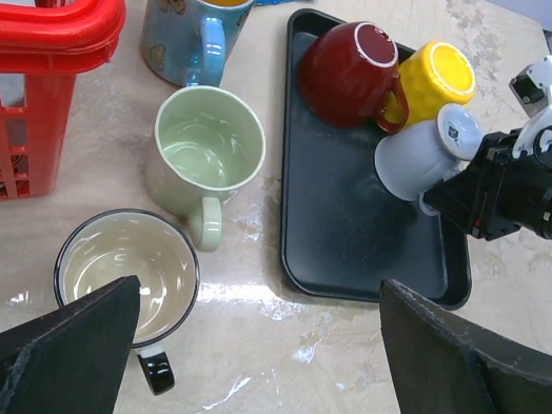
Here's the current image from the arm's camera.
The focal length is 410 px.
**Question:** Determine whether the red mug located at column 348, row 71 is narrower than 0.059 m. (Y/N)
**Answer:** N

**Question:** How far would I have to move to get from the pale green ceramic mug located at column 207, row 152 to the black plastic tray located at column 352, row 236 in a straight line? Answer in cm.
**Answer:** 17.7 cm

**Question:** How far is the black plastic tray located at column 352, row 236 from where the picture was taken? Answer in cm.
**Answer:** 44.5 cm

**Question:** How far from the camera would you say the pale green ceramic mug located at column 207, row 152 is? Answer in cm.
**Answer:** 39.5 cm

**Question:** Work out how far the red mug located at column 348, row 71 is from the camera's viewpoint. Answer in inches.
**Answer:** 16.8 in

